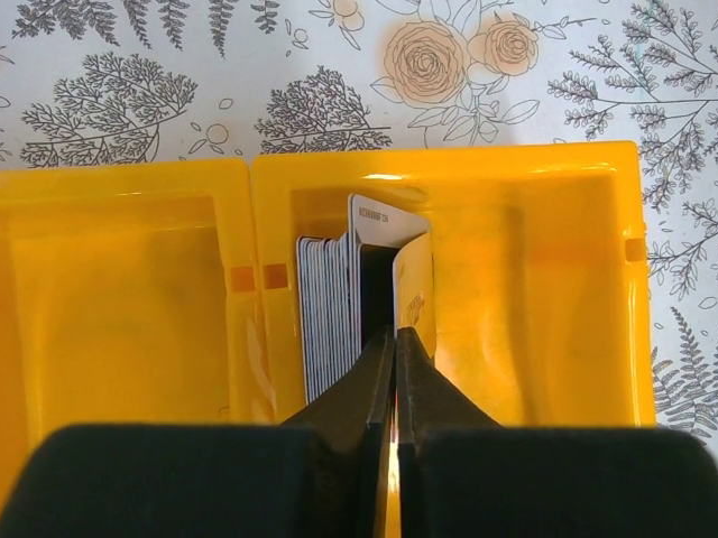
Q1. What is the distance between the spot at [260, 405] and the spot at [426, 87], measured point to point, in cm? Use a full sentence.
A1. Measured in 3D, the distance from the spot at [260, 405] to the spot at [426, 87] is 15.9 centimeters.

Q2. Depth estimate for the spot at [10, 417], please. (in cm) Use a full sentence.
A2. The camera sees the spot at [10, 417] at a depth of 21.2 centimeters.

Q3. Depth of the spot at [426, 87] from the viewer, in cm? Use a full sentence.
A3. Measured from the camera, the spot at [426, 87] is 22.3 centimeters away.

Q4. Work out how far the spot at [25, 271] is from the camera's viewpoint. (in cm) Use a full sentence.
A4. The distance between the lens and the spot at [25, 271] is 21.3 centimeters.

